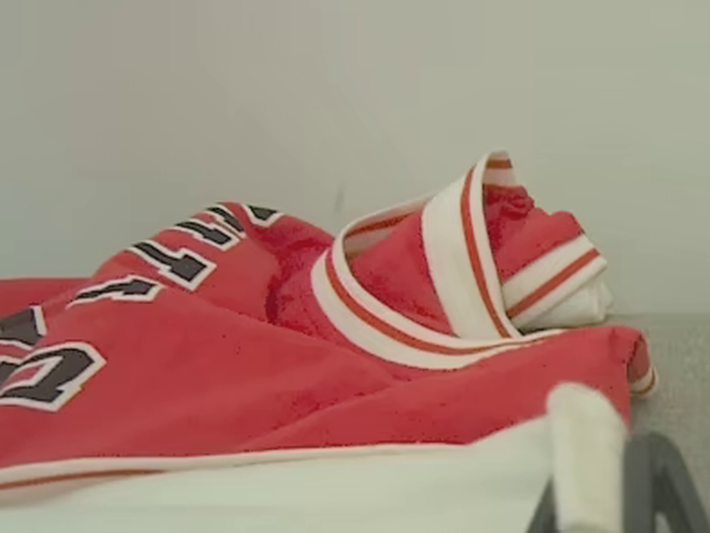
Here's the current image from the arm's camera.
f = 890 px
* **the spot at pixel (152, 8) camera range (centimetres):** 50.7
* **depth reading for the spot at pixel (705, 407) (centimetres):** 22.4
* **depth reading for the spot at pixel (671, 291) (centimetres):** 45.9
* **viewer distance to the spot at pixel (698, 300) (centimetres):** 45.5
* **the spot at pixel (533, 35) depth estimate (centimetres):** 44.7
